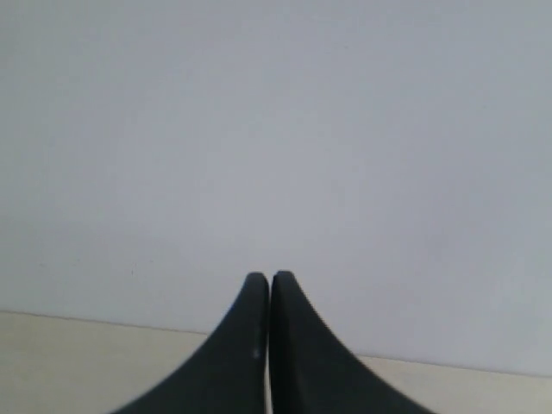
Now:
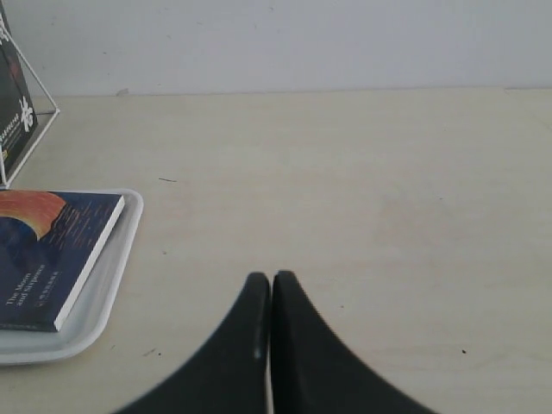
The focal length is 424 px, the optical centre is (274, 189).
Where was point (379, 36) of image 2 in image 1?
hidden
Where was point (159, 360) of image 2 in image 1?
out of view
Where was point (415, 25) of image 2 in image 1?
hidden
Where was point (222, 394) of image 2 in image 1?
on the gripper
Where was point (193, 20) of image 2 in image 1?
[76, 263]
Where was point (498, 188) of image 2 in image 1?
out of view
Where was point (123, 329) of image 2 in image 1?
out of view
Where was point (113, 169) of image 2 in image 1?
out of view
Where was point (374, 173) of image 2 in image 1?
out of view
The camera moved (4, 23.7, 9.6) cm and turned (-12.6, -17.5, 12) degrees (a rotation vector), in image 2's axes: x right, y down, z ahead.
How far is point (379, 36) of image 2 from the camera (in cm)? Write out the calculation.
Match in image 1: hidden, so can't triangulate
Depth by eye ≈ 61.9 cm
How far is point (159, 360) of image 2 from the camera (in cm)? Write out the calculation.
Match in image 1: out of view, so can't triangulate
Depth by eye ≈ 29.6 cm
